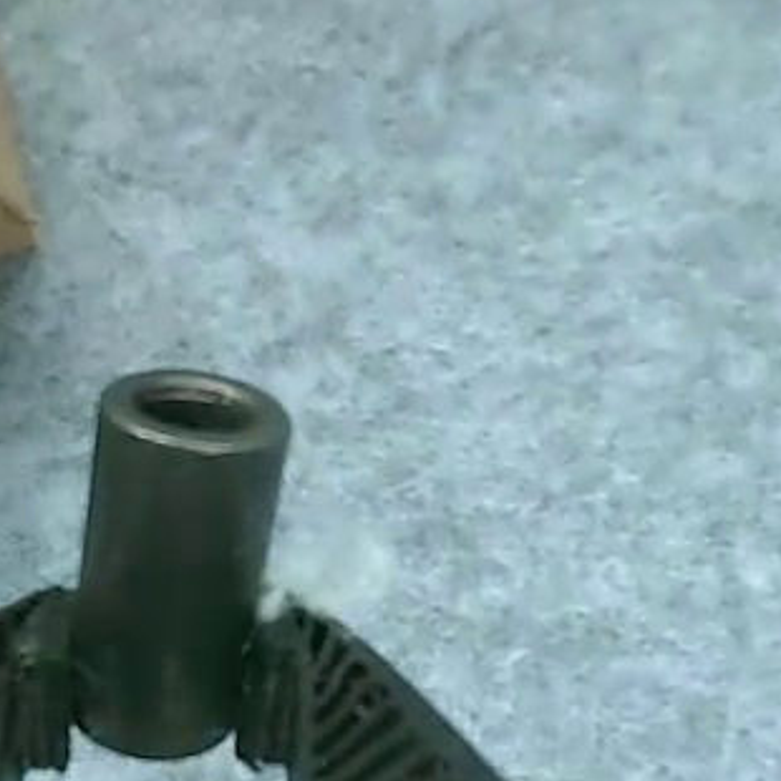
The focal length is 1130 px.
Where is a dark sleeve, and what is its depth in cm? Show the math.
Pixel: (180, 532)
Edge pixels: (139, 757), (202, 374)
Size in the image = √((202 - 139)² + (757 - 374)²) = 388 px
Actual size ≈ 3.9 cm
Distance = focal length × actual size / size in the image = 1130 × 3.9 / 388 = 11.4 cm
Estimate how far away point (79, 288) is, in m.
0.19
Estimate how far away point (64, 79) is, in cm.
19.7
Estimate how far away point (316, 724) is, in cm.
10.5
